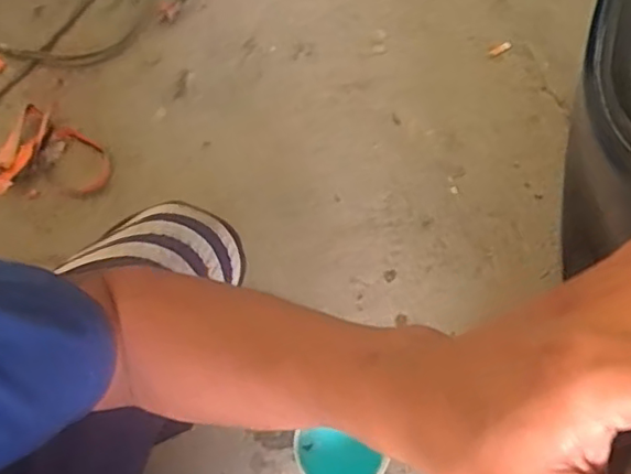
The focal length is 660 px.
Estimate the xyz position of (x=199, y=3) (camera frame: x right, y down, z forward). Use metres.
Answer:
(-0.199, -0.402, 1.154)

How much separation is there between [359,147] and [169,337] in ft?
2.35

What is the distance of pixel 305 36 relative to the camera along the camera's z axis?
113.2cm

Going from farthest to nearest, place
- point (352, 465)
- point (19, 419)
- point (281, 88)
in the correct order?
point (281, 88), point (352, 465), point (19, 419)

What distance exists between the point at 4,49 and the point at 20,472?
84.5 centimetres

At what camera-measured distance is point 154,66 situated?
109.6 centimetres

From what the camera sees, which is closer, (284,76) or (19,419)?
(19,419)

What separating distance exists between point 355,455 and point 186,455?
21.6 centimetres

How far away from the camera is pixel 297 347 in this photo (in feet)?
1.02

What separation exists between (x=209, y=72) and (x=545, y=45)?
1.851 feet

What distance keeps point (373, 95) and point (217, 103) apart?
10.05 inches

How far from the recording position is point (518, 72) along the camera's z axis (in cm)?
109.9

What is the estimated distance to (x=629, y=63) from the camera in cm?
43.4

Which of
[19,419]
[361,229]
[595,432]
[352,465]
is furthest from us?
[361,229]

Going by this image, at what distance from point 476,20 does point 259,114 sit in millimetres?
413

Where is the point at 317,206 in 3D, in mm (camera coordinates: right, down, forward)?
(3, -45, 992)

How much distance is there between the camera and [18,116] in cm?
104.5

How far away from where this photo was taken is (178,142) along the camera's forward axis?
1.04 m

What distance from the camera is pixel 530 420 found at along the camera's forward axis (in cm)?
19.3

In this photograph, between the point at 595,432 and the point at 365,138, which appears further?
the point at 365,138

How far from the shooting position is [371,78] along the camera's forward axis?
110.6cm

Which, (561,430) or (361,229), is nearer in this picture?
(561,430)

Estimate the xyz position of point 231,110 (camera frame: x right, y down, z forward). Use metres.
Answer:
(-0.135, -0.203, 1.077)
